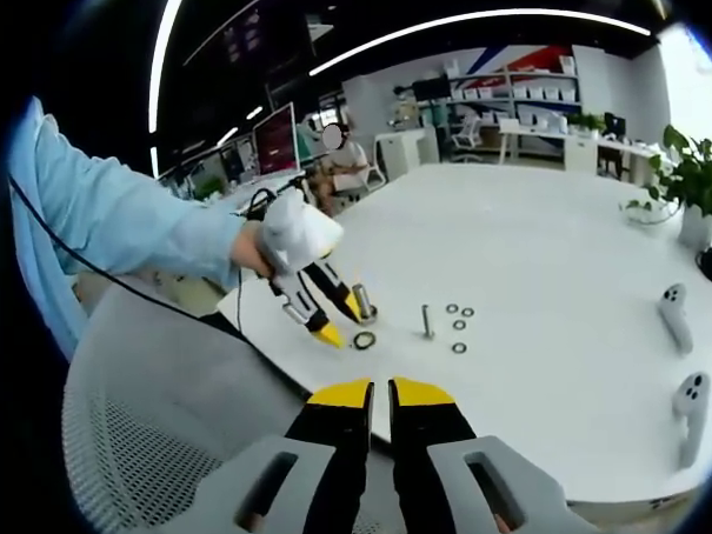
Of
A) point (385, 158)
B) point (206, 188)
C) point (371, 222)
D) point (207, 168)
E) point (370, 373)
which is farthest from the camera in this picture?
point (207, 168)

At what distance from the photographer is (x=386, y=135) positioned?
11.146 ft

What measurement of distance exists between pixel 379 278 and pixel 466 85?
554.6cm

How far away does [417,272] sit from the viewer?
0.466 meters

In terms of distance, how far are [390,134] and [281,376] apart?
3.906 m

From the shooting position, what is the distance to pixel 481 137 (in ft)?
13.085

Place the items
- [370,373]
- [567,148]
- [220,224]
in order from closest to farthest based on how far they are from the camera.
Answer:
[220,224] → [370,373] → [567,148]

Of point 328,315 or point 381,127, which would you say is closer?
point 328,315

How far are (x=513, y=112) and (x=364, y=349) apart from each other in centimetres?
533.0

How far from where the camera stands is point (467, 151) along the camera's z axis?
3754 mm

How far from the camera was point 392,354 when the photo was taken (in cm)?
32.6

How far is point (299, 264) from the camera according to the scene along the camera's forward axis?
0.252 m

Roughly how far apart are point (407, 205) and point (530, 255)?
1.462 feet

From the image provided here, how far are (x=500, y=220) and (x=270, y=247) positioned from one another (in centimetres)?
54.9

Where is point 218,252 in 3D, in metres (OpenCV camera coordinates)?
(-0.166, -0.018, 0.269)

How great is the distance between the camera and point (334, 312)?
1.430ft

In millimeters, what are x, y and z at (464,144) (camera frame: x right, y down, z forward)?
(1831, -2124, 3629)

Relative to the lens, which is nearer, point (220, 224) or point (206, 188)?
point (220, 224)

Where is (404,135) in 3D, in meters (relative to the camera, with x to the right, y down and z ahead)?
(0.673, -1.890, 3.195)

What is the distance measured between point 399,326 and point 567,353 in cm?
25.4

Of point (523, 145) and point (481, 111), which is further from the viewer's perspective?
point (481, 111)

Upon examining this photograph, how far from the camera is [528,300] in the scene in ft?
1.055

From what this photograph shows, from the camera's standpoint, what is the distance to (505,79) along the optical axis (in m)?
3.166
